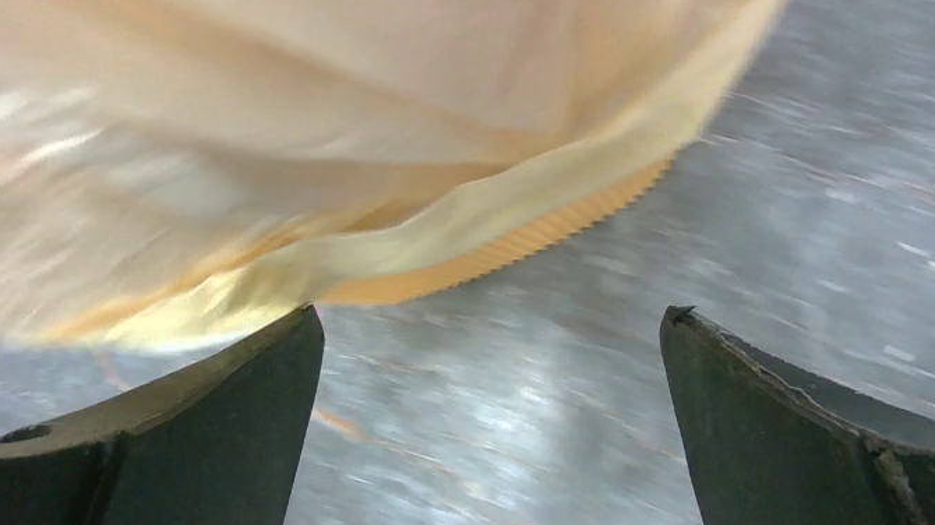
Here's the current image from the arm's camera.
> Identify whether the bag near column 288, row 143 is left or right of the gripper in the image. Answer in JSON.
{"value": "left"}
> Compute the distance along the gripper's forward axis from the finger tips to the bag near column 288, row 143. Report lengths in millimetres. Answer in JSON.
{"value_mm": 109}
